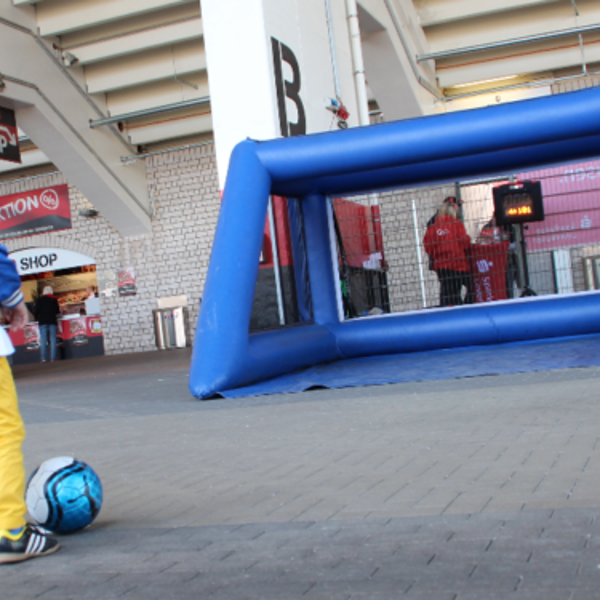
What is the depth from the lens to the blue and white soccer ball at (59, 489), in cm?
317.4
